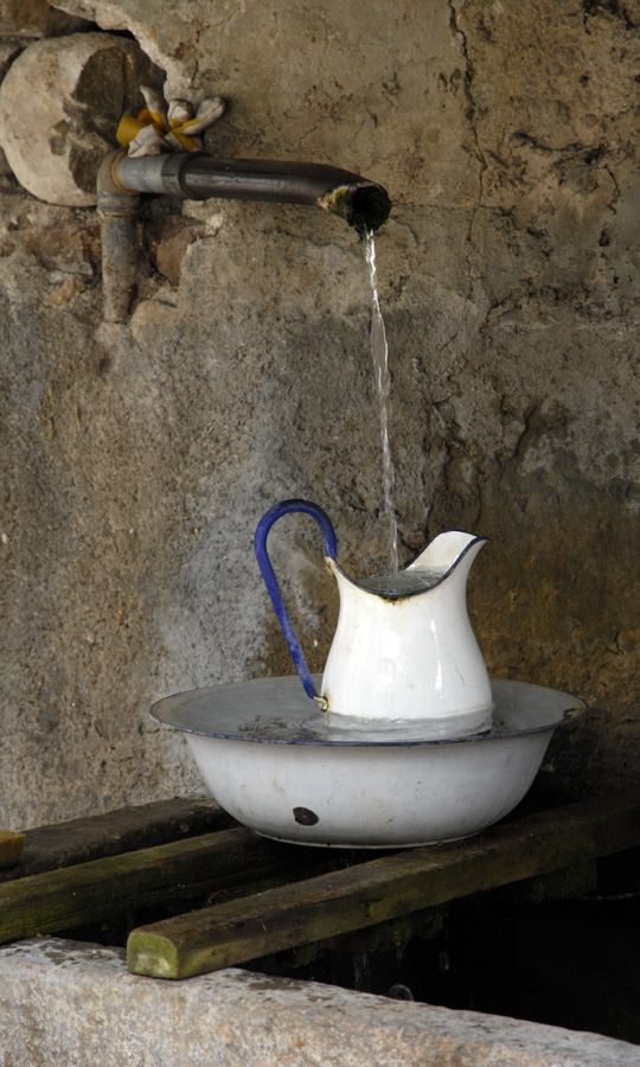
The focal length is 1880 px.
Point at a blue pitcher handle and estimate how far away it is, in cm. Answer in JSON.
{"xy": [274, 581], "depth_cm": 174.7}
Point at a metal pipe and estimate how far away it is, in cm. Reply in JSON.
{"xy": [206, 185], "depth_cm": 193.2}
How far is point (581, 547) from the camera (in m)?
1.97
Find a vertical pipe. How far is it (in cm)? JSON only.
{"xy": [117, 243], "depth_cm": 209.4}
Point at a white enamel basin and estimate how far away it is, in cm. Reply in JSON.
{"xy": [360, 762], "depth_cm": 160.3}
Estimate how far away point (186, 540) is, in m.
2.05
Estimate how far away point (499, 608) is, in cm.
198.6
